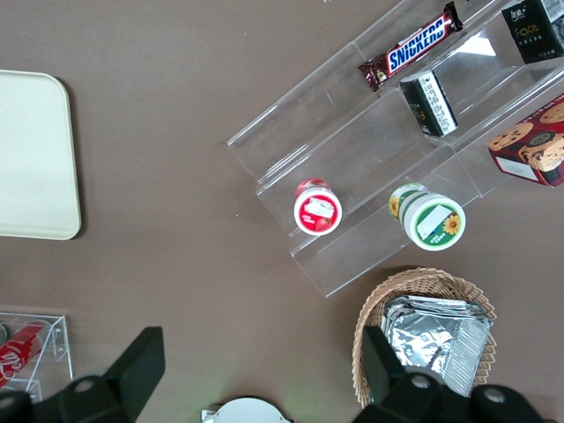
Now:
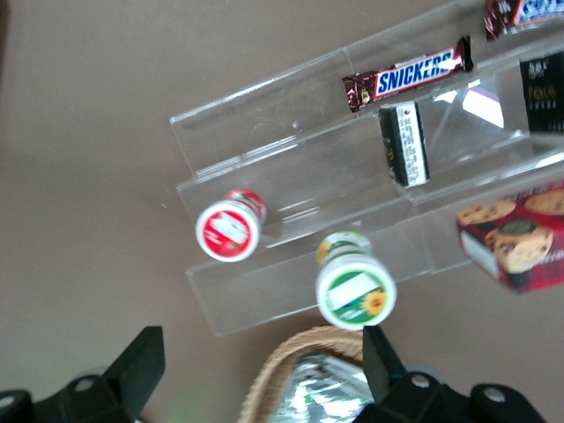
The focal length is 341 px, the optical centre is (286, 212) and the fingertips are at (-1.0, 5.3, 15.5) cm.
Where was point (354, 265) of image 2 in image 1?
[429, 202]
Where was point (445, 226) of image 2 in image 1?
[479, 157]
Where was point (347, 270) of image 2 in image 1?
[426, 207]
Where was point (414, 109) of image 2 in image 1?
[432, 75]
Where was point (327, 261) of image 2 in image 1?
[405, 207]
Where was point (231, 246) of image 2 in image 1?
[324, 221]
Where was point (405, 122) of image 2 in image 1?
[428, 87]
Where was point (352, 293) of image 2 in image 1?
[435, 222]
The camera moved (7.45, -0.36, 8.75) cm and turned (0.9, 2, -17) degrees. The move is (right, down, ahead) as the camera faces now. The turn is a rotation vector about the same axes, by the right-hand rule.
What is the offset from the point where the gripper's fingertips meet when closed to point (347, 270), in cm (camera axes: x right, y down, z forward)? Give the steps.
In image 1: (426, 207)
Lens distortion: small
Corrected for the turn = (426, 207) rotated by (-0.9, -2, 17) degrees = (407, 251)
Parallax in x = 407 − 347 = 60 px
Pixels from centre = 407 − 286 = 121 px
Depth = (focal length × move right − pixels from centre × move ahead) ÷ parallax = (341 × 7.45 − 121 × 8.75) ÷ 60 = (2540.45 − 1058.75) ÷ 60 = 1481.7 ÷ 60 = 24.7 cm
Right of the camera = (x − centre x) × depth ÷ focal length = (347 − 286) × 24.7 ÷ 341 = 4.4 cm
Down from the camera = (y − centre y) × depth ÷ focal length = (270 − 212) × 24.7 ÷ 341 = 4.2 cm
Offset = (right, down, depth) − fingertips = (4.4, 4.2, 24.7) − (-1.0, 5.3, 15.5) = (5.4, -1.1, 9.2) cm
Would the fingertips close on that exact spot? no
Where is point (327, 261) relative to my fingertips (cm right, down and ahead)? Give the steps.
In image 1: (405, 207)
Lens distortion: small
Corrected for the turn = (405, 207) rotated by (-0.9, -2, 17) degrees = (388, 245)
Parallax in x = 388 − 327 = 61 px
Pixels from centre = 388 − 286 = 102 px
Depth = (focal length × move right − pixels from centre × move ahead) ÷ parallax = (341 × 7.45 − 102 × 8.75) ÷ 61 = (2540.45 − 892.5) ÷ 61 = 1647.95 ÷ 61 = 27.0 cm
Right of the camera = (x − centre x) × depth ÷ focal length = (327 − 286) × 27.0 ÷ 341 = 3.2 cm
Down from the camera = (y − centre y) × depth ÷ focal length = (261 − 212) × 27.0 ÷ 341 = 3.9 cm
Offset = (right, down, depth) − fingertips = (3.2, 3.9, 27.0) − (-1.0, 5.3, 15.5) = (4.2, -1.4, 11.5) cm
Would the fingertips close on that exact spot? no
